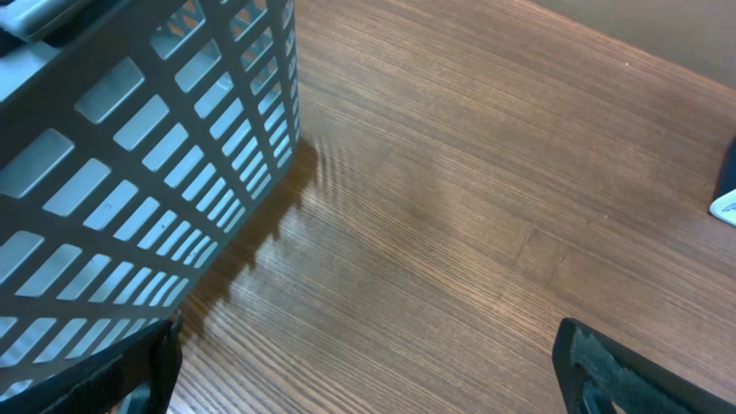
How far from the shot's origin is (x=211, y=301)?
1.116 ft

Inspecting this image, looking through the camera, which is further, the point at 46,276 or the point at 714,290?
the point at 714,290

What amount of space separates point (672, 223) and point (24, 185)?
1.629ft

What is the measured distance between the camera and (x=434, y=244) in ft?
1.193

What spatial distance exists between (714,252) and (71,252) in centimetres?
51.8

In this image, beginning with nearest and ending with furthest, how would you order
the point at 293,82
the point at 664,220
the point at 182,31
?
the point at 182,31 → the point at 293,82 → the point at 664,220

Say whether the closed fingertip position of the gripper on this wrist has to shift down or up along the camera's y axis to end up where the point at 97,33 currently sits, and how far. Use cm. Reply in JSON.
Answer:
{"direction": "up", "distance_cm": 8.2}

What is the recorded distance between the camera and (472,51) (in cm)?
44.8

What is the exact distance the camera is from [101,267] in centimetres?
18.8

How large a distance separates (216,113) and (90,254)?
0.092m

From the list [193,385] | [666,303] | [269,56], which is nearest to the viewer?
[269,56]

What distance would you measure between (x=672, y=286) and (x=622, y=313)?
0.060 m

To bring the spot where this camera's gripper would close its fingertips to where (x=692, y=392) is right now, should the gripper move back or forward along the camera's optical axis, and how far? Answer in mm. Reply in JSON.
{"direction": "back", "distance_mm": 35}

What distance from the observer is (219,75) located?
0.606 ft

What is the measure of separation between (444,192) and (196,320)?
10.46 inches

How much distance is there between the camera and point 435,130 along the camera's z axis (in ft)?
1.340

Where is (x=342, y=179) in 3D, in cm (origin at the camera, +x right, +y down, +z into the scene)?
(-2.7, -2.9, 38.6)

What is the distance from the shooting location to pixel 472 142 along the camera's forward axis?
40.4 cm

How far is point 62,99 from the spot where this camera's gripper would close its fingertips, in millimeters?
114

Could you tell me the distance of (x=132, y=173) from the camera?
0.555 feet

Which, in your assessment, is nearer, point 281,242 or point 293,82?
point 293,82

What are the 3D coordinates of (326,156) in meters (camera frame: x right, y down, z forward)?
(-0.045, -0.054, 0.394)

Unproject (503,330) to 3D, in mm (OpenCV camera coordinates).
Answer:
(122, 111, 337)

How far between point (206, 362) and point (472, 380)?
232mm

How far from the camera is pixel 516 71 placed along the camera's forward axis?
438mm

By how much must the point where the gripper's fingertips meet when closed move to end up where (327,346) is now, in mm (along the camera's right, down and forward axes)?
(-36, 89, 234)
